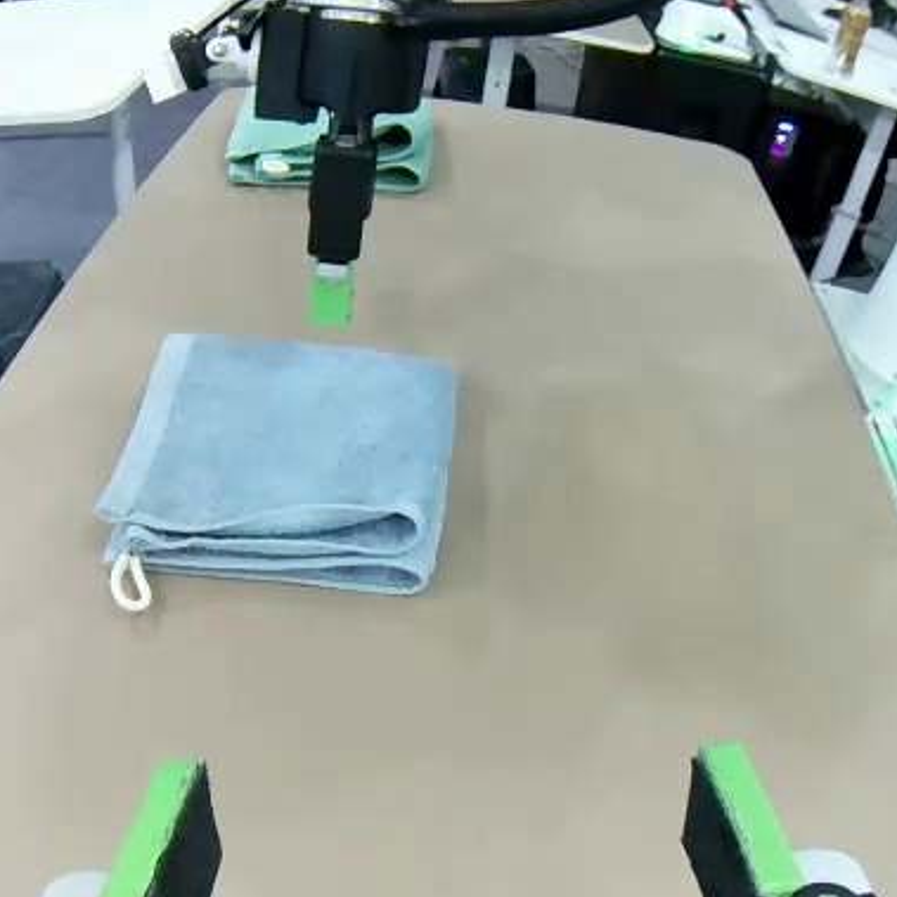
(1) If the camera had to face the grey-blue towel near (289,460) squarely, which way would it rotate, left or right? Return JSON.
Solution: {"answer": "left"}
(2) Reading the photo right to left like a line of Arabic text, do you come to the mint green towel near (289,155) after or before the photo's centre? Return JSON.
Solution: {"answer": "after"}
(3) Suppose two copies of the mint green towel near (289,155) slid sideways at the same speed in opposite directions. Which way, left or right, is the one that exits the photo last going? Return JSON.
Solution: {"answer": "right"}
